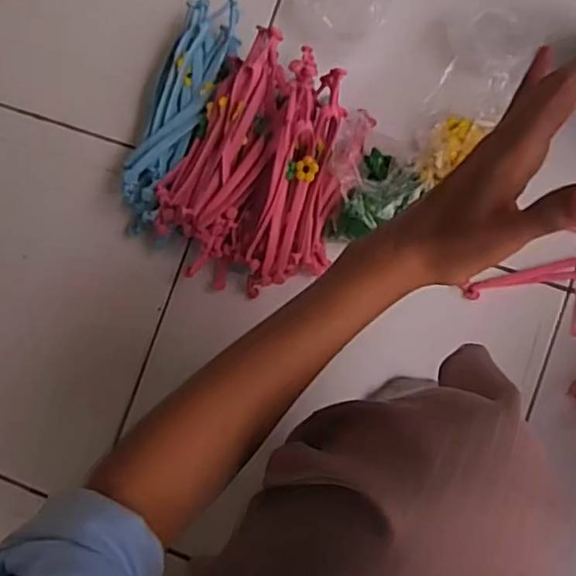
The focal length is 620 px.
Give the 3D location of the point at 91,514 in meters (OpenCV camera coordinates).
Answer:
(-0.093, 0.108, 0.293)

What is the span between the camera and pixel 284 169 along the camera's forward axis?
23.17 inches

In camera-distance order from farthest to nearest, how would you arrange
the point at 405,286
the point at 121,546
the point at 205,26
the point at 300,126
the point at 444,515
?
the point at 205,26 → the point at 300,126 → the point at 405,286 → the point at 121,546 → the point at 444,515

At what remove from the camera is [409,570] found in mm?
238

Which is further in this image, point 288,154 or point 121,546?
point 288,154

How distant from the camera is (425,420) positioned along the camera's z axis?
0.271 m

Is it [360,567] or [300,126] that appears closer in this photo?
[360,567]

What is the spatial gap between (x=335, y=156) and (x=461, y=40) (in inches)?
7.15

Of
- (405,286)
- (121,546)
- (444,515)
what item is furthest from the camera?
(405,286)

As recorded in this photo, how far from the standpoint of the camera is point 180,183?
0.628m

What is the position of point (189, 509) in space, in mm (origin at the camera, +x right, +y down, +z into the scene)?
(-53, 119, 331)

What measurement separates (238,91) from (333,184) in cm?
13.2

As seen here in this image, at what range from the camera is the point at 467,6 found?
66.6cm

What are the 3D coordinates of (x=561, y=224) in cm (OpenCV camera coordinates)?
(11.2, -2.6, 25.3)

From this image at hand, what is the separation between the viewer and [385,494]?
247mm

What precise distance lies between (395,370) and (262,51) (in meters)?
0.345

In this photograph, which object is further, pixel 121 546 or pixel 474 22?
pixel 474 22

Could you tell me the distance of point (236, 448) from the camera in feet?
1.099

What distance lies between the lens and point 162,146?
25.31 inches

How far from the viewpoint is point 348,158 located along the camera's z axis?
63.2cm

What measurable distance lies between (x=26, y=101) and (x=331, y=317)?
25.07 inches

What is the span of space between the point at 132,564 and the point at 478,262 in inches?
8.42

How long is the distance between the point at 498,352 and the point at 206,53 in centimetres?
43.0
